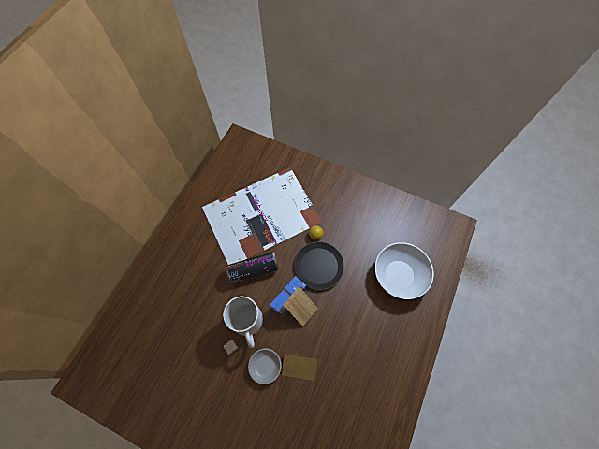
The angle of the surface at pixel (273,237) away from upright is 90°.
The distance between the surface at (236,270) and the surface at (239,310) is 10.6 centimeters.
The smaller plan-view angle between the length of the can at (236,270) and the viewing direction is 73°.
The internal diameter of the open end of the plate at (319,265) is 13.4 centimeters.
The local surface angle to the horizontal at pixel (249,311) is 1°.
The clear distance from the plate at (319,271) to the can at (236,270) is 4.4 centimeters.
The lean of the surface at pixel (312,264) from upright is 90°.
